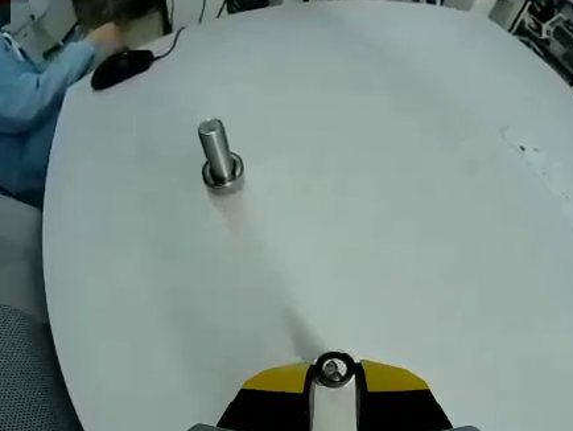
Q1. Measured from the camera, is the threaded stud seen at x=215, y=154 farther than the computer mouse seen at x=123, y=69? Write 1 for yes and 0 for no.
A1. 0

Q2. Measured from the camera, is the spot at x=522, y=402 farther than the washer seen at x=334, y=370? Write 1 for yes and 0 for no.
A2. 1

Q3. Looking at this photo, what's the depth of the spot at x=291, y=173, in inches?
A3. Somewhere near 9.7 inches.

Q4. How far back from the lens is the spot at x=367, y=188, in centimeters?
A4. 23.8 centimeters from the camera.

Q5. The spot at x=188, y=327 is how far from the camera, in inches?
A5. Estimated at 7.3 inches.

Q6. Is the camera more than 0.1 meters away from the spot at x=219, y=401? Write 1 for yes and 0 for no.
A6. 1

